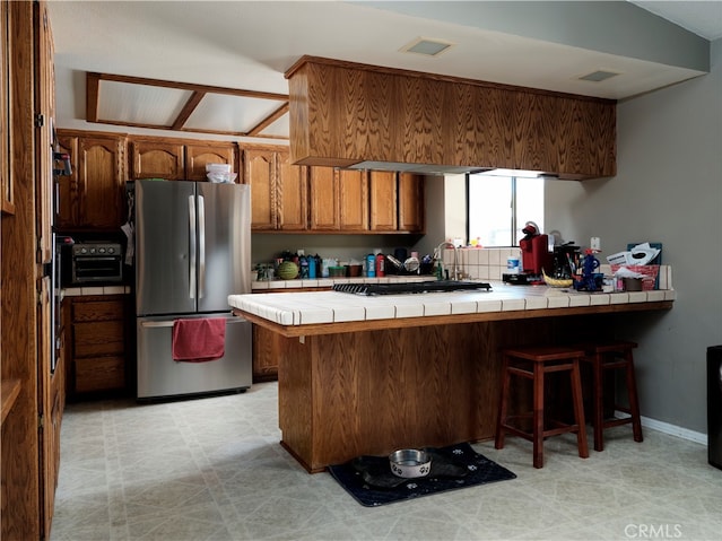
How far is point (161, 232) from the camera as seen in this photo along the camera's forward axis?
180 inches

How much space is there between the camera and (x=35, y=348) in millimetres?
1972

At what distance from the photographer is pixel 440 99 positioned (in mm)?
3402

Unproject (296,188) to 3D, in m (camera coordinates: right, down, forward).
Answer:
(-0.62, -0.79, 5.63)

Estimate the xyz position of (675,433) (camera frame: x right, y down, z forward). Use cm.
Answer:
(192, 100, 360)

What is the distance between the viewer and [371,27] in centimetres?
267

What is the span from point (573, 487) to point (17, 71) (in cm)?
286

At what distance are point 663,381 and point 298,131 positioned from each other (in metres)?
2.72

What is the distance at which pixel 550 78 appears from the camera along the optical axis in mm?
3460

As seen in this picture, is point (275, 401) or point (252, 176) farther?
point (252, 176)

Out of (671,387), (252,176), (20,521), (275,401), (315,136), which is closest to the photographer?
(20,521)

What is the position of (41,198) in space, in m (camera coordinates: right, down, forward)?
(-1.16, -0.26, 2.14)

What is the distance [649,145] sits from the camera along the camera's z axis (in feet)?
12.3

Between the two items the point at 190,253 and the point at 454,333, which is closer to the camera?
the point at 454,333

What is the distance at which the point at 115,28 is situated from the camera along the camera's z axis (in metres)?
2.67

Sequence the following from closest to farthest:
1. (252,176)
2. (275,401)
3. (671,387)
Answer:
(671,387) < (275,401) < (252,176)

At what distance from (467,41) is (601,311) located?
5.51 feet

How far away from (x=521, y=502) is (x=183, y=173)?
153 inches

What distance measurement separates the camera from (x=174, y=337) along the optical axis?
461 cm

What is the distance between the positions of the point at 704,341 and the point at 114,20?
11.6ft

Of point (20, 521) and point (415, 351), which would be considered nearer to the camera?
point (20, 521)

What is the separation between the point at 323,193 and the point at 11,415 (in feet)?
13.3

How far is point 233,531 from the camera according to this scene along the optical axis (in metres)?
2.41
